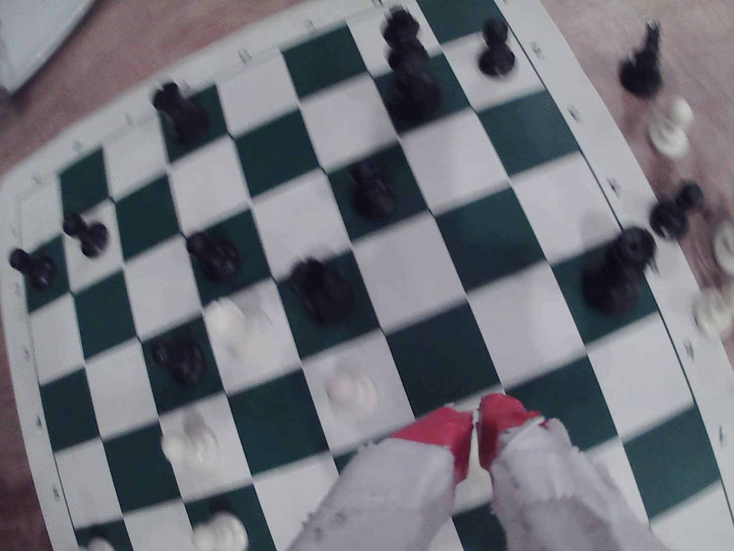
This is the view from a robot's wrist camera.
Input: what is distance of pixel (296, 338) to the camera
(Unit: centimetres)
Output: Approximately 25.6 cm.
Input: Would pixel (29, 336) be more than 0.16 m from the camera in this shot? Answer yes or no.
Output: yes
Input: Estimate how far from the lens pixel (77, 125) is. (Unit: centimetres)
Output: It's 30.9 cm away.
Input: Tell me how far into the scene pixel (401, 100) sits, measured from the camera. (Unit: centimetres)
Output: About 26.5 cm from the camera.
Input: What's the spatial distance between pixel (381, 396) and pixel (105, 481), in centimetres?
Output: I'd say 13.7 cm.
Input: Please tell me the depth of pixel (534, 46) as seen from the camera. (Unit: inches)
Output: Approximately 10.9 in.
